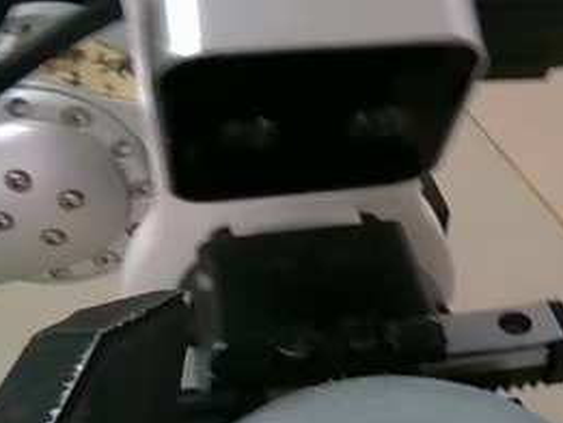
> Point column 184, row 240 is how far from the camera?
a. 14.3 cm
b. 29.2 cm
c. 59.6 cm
a
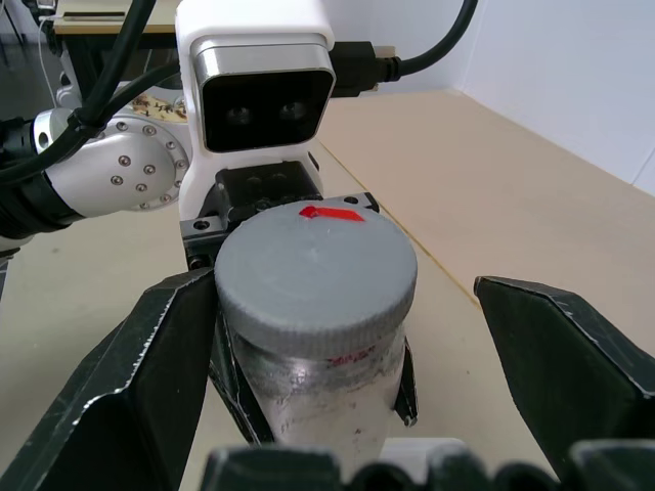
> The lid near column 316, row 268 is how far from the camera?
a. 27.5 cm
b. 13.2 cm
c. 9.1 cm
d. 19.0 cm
c
